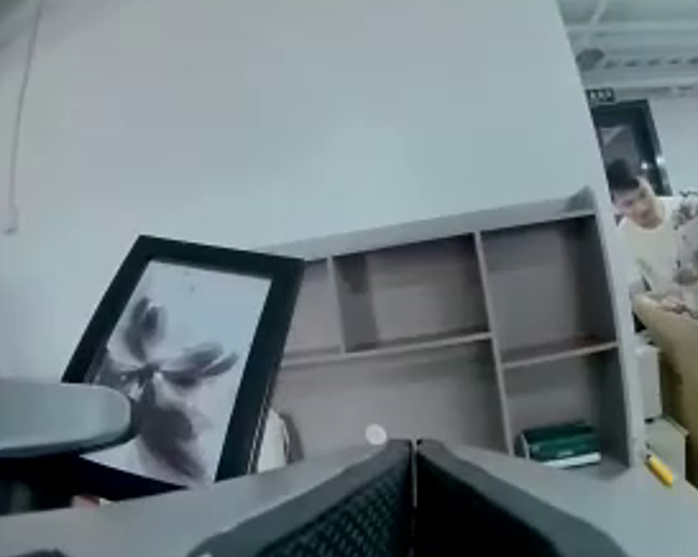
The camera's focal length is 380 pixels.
**Question:** Point to a shelf.
**Answer:** column 458, row 323

